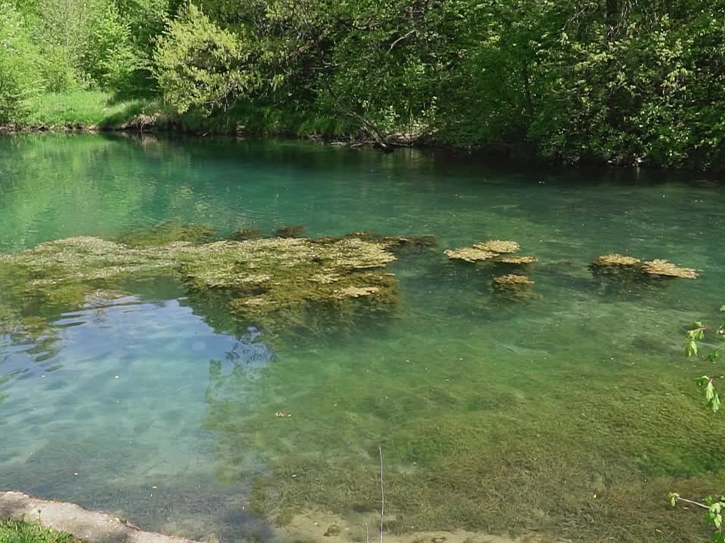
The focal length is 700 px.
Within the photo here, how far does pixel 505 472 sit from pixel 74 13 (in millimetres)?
71029

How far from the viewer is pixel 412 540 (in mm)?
5037

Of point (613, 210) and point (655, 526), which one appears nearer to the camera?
point (655, 526)

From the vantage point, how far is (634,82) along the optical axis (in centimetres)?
2324

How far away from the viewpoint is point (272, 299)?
10757 mm

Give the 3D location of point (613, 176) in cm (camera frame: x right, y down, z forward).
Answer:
(865, -330, 2470)

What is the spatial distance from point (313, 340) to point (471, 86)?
23310 millimetres

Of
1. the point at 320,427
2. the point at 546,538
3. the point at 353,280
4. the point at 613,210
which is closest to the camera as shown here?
the point at 546,538

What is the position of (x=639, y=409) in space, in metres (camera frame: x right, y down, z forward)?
(2.85, 1.43, 7.40)

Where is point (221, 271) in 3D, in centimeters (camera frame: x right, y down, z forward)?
(-254, -1, 1238)

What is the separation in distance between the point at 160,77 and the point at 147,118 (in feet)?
24.4

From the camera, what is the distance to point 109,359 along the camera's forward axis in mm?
8422

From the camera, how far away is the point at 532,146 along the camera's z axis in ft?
97.8

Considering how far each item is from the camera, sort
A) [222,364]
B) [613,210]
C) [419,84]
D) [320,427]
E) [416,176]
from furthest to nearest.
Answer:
[419,84] → [416,176] → [613,210] → [222,364] → [320,427]

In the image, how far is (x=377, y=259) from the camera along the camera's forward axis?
523 inches

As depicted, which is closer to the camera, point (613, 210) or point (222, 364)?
point (222, 364)

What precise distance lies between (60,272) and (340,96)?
25662mm

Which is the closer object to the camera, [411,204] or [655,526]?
[655,526]

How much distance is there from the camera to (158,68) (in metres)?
44.6

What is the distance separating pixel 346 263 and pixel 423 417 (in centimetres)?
604

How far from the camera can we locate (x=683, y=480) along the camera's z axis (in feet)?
19.8

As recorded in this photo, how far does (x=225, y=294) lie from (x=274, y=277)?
1.15 meters

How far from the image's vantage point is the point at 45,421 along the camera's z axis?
686 cm
